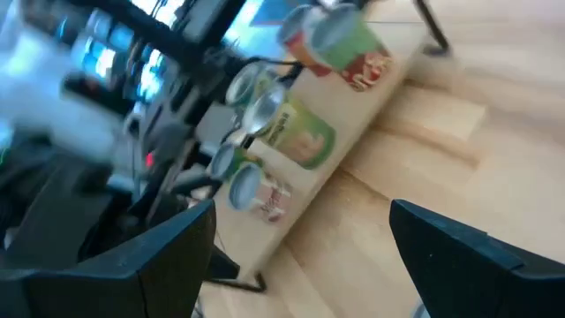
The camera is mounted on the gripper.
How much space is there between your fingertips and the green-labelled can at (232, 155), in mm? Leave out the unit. 327
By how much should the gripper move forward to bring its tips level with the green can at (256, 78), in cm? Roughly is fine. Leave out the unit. 30
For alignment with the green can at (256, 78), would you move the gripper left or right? left
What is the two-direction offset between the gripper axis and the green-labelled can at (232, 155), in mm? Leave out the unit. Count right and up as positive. -81, -86
